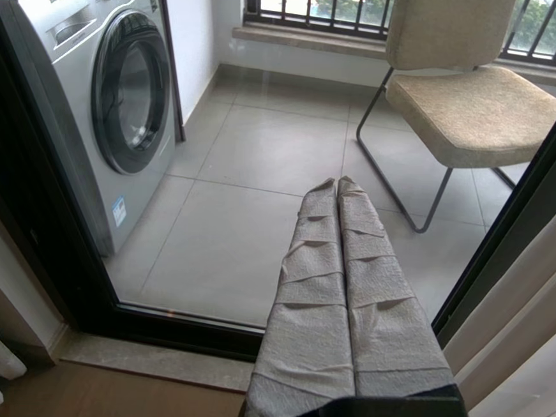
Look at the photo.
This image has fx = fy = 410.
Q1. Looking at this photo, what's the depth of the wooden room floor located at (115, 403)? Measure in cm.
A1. 97.0 cm.

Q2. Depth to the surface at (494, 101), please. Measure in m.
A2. 1.259 m.

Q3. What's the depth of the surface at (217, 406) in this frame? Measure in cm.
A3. 96.6 cm.

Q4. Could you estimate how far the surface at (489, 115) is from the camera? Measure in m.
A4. 1.199 m.

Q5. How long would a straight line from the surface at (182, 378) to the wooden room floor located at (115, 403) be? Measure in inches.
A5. 6.2 in.

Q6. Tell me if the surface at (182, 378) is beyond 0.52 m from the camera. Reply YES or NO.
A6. YES.

